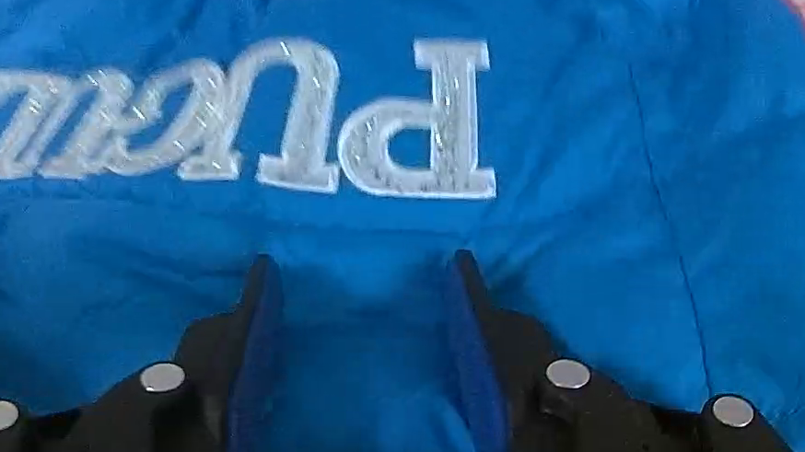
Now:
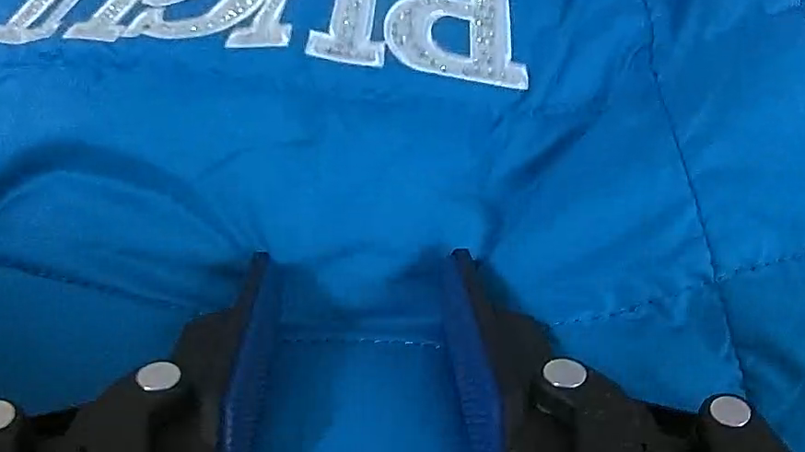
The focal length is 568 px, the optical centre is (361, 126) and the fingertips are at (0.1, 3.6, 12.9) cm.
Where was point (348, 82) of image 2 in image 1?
[302, 209]
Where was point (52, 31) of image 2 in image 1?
[32, 167]
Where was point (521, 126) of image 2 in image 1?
[493, 239]
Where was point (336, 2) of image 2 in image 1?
[290, 120]
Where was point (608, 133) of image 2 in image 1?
[595, 248]
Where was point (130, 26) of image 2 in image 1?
[97, 160]
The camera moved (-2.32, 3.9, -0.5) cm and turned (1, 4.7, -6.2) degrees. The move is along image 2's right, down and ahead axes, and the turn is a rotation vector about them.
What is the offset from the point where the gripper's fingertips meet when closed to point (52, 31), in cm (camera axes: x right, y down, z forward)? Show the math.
Match in image 1: (32, 167)
Lens distortion: too large to triangulate
Depth ≈ 16.1 cm
Right of the camera ≈ -9.9 cm
Down from the camera ≈ -3.1 cm
Offset = (right, down, depth) − fingertips = (-9.9, -3.1, 16.1) − (0.1, 3.6, 12.9) = (-10.0, -6.7, 3.2) cm
Between the fingers? no
